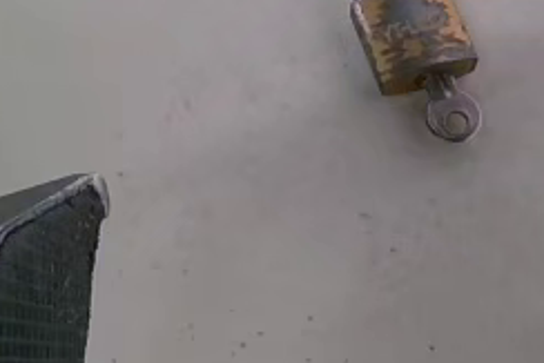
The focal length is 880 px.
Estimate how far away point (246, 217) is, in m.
0.190
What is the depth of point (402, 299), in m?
0.181
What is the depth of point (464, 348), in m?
0.174
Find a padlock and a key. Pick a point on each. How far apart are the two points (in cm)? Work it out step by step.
Padlock: at (411, 34), depth ≈ 20.2 cm
Key: at (449, 114), depth ≈ 20.0 cm
Gap across the image ≈ 2.0 cm
Depth gap = 20.2 − 20.0 = 0.2 cm
Distance = √(gap across the image² + depth gap²) = √(2.0² + 0.2²) = 2.0 cm
